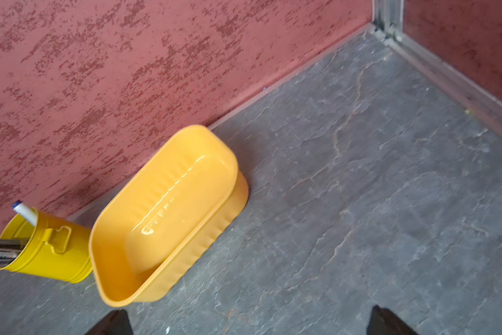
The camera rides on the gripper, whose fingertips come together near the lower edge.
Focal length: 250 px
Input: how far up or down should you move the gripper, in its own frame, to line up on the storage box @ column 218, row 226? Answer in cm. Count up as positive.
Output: -11.7
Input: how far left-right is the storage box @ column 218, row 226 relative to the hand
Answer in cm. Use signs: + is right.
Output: -4.0
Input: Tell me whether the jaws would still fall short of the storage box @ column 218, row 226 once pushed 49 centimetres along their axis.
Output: no
